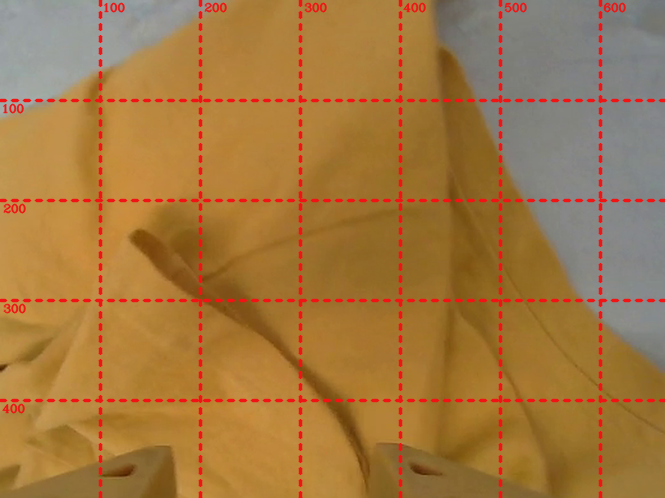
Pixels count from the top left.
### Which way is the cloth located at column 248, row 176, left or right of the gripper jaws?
left

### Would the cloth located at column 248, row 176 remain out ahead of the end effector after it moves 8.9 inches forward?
nope

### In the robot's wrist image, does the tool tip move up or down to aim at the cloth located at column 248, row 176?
up

